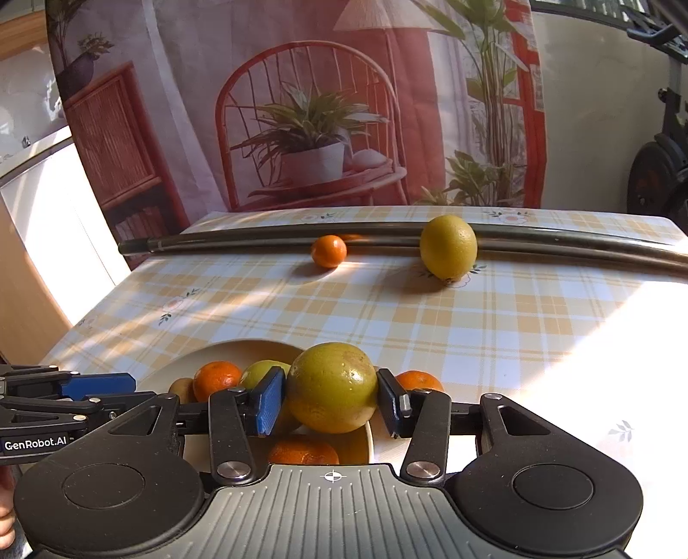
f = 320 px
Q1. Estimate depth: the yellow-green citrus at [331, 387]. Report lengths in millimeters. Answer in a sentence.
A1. The yellow-green citrus at [331, 387] appears at a camera distance of 126 millimeters.

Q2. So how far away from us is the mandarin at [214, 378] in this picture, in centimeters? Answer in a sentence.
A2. In this image, the depth of the mandarin at [214, 378] is roughly 20.5 centimeters.

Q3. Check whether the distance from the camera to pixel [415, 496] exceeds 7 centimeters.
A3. No

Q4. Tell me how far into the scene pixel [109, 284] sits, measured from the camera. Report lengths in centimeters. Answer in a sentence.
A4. Relative to the camera, pixel [109, 284] sits at a depth of 111.9 centimeters.

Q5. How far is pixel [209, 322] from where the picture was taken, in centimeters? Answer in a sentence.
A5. Measured from the camera, pixel [209, 322] is 31.7 centimeters away.

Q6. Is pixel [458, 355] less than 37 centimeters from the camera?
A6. Yes

